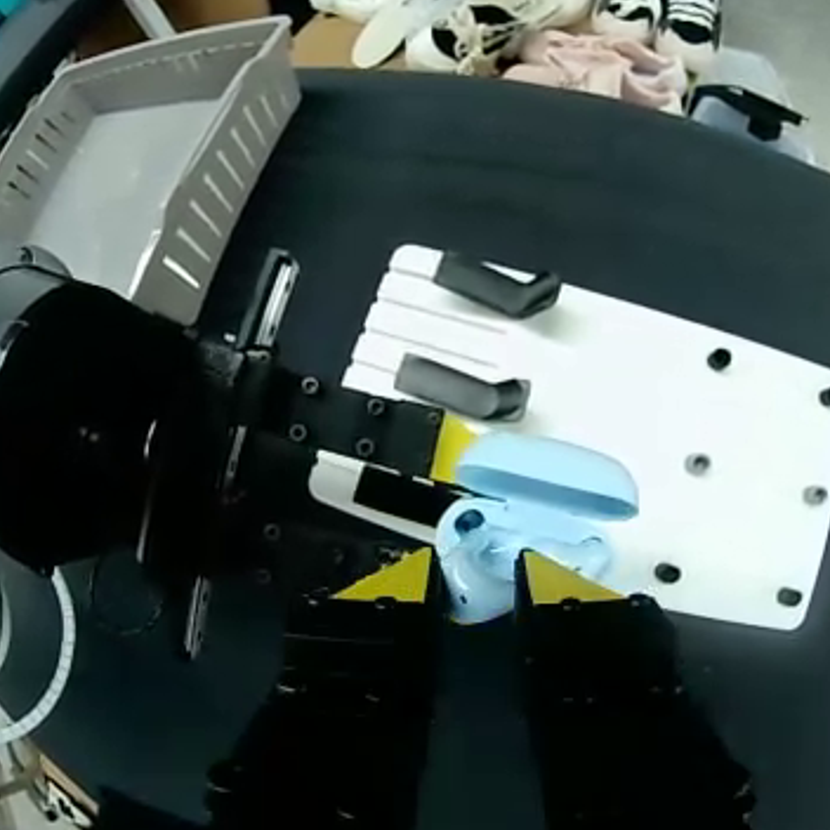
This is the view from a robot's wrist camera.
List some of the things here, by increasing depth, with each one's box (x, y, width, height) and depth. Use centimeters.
- pink shoe: [505, 31, 125, 68], 52.1 cm
- pink shoe: [601, 38, 88, 78], 53.6 cm

